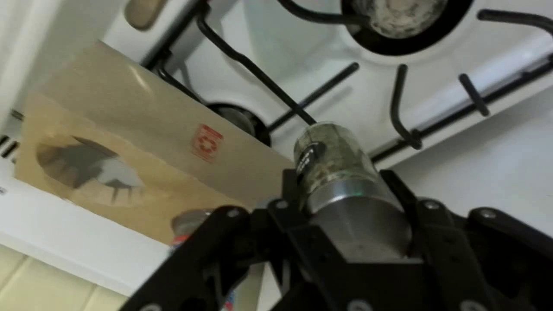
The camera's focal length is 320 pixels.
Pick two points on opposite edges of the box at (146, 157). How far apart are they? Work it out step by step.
Real span ≈ 12.8 cm
Edge pixels: (108, 219), (186, 95)
Span in the image = √((186 - 108)² + (219 - 95)²) = 146 px
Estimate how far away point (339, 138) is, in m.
0.164
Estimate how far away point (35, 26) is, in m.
0.229
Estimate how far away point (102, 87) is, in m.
0.220
